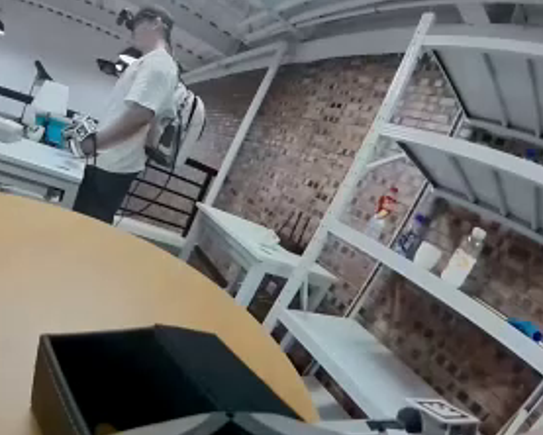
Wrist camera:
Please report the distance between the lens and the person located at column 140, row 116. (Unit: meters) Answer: 1.156 meters
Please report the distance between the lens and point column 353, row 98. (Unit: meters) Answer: 2.243 meters
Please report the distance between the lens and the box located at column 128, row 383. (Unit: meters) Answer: 0.217 meters
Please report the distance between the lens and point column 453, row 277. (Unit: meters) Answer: 0.841 meters
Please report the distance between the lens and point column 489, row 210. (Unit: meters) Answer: 1.239 meters
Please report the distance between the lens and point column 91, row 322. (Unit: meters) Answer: 0.317 meters
